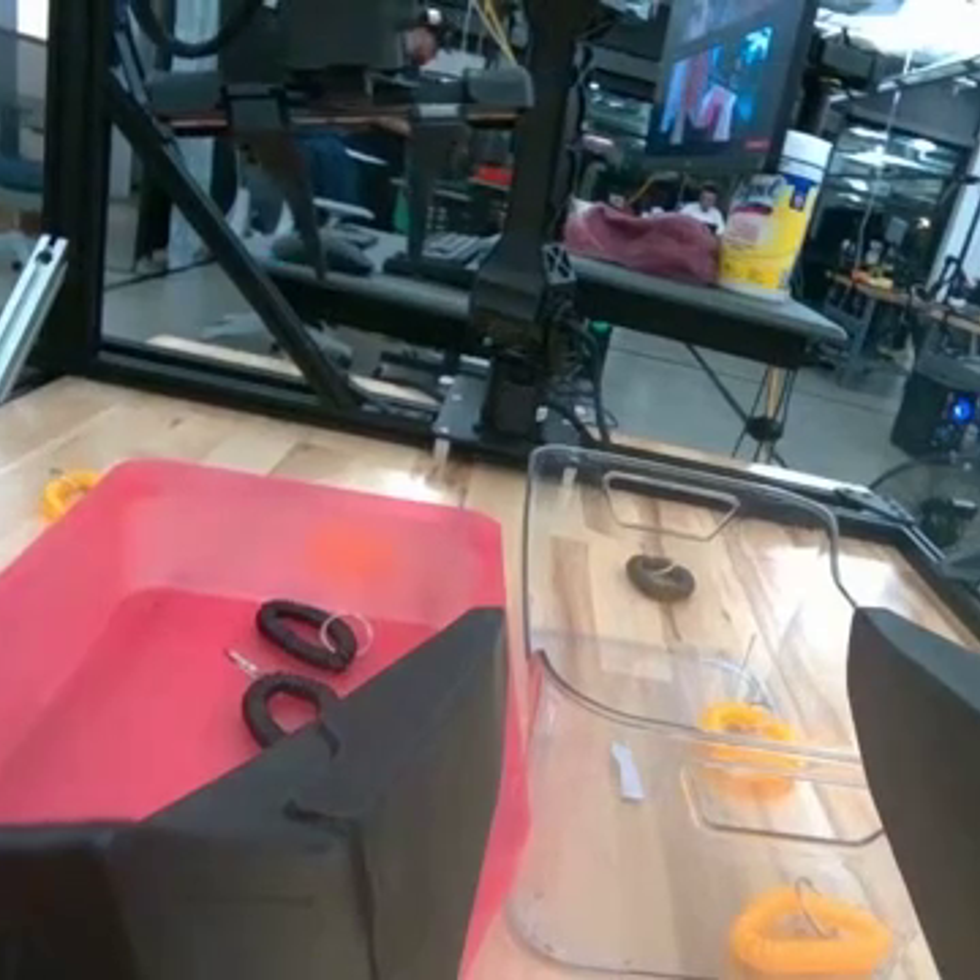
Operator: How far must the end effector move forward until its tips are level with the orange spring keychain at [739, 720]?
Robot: about 290 mm
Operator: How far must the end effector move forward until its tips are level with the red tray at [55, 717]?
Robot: about 197 mm
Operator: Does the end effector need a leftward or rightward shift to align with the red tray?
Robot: left
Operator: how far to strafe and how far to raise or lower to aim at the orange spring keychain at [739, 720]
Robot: 56 mm right, 214 mm down
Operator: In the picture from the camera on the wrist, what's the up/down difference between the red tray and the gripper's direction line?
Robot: 149 mm down
